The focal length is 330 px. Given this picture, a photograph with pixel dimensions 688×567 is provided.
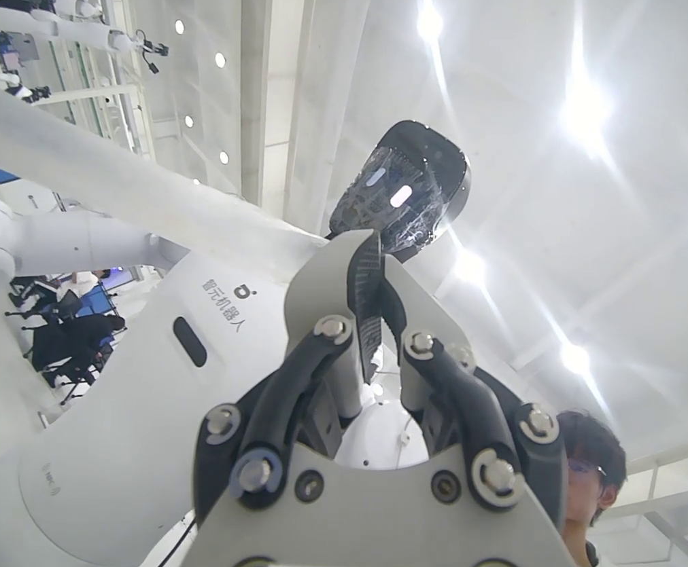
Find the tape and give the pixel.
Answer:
(105, 170)

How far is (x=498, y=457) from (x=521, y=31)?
4.62 m

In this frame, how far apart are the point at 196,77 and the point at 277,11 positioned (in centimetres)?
242.5

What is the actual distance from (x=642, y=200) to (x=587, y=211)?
1.819ft

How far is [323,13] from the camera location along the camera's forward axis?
18.247 feet

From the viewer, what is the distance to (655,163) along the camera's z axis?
2.50 meters

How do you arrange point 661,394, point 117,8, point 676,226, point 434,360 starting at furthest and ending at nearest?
point 117,8, point 661,394, point 676,226, point 434,360

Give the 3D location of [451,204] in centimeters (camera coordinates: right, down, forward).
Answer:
(15.3, -11.3, 44.3)

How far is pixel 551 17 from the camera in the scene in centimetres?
286.3

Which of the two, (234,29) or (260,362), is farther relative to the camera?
(234,29)

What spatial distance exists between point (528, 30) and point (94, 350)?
21.194ft

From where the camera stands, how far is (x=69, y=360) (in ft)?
14.22

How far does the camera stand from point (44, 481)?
0.39 metres

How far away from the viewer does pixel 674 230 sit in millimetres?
2518

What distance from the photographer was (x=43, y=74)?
5.54 m

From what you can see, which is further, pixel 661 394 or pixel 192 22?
pixel 192 22

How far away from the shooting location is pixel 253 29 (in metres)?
5.85

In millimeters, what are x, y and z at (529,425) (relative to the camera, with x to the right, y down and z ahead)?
(40, 31, 68)
